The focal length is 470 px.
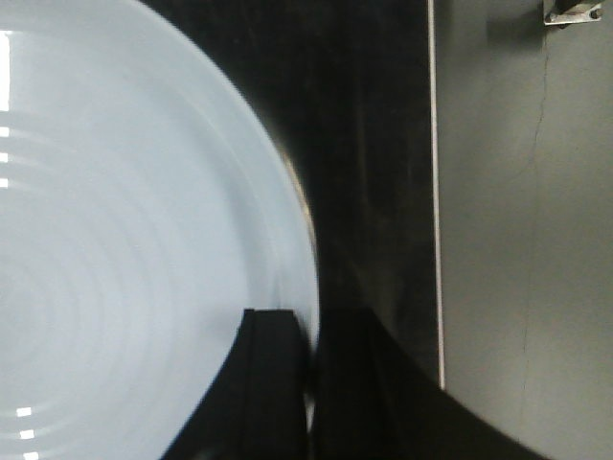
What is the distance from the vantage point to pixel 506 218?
35.67 inches

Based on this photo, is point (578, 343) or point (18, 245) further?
point (578, 343)

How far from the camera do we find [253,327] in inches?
4.26

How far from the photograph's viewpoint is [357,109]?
0.15 meters

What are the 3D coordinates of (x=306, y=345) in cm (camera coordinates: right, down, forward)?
(0.0, 3.0, 10.8)

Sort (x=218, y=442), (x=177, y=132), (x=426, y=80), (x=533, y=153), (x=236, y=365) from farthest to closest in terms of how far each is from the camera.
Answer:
(x=533, y=153)
(x=426, y=80)
(x=177, y=132)
(x=236, y=365)
(x=218, y=442)

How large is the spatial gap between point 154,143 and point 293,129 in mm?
45

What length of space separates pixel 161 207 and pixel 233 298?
3.2 centimetres

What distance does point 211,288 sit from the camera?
134 mm

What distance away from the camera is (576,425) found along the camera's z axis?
3.237 ft

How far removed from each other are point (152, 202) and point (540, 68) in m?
0.91

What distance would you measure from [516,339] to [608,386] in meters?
0.16

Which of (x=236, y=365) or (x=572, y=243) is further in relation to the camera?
(x=572, y=243)

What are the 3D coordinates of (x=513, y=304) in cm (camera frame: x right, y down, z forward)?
(40.3, 17.3, 92.4)

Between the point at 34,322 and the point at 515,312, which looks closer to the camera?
the point at 34,322

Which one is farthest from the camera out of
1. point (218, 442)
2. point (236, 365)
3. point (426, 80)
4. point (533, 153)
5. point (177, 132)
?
point (533, 153)

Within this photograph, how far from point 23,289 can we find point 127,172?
0.154 feet

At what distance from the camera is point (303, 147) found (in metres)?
0.15

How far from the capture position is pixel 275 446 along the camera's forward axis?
0.07 m

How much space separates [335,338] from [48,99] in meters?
0.10

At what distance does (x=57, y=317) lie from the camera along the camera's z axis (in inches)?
5.46

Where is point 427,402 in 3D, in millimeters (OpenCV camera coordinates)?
(20, 31, 80)

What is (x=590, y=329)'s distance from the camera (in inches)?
37.11
